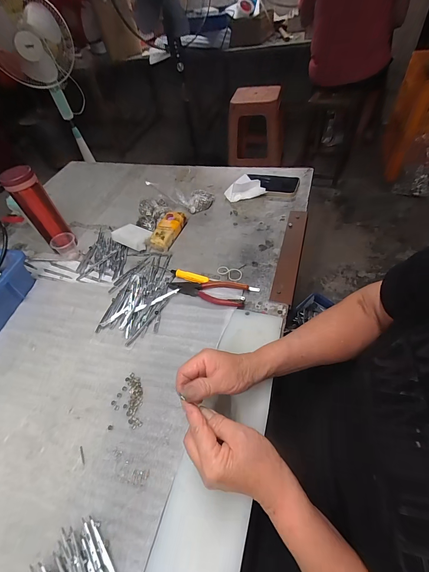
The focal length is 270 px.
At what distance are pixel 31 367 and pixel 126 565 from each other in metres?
0.31

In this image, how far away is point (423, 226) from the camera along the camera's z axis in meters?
1.24

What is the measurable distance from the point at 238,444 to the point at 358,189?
1.64 metres

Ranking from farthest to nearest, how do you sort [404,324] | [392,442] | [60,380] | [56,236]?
[56,236]
[60,380]
[404,324]
[392,442]

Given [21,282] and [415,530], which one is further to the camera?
[21,282]

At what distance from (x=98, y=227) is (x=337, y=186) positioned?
1.40m

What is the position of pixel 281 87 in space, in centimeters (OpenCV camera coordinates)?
(35.3, -105.3, 148.3)

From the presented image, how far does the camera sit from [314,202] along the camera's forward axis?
155.9 centimetres

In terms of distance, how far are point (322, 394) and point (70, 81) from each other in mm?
2055

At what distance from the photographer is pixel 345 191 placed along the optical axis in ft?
5.08

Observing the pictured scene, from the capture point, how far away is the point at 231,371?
0.32 m

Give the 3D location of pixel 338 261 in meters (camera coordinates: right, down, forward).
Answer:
(0.570, -0.110, 1.265)

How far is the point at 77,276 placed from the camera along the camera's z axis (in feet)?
1.90

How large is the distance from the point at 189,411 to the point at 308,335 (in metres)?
0.18

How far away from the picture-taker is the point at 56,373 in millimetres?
440

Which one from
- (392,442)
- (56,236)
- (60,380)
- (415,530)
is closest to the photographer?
(415,530)

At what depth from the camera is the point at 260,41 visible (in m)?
1.42

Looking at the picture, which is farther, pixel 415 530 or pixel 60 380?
pixel 60 380

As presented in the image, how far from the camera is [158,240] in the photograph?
0.59 m

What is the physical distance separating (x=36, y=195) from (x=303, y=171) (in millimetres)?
604

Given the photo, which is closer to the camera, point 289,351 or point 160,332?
point 289,351

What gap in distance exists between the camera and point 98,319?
494 millimetres

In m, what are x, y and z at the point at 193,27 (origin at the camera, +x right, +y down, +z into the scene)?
(-0.107, -1.272, 1.379)
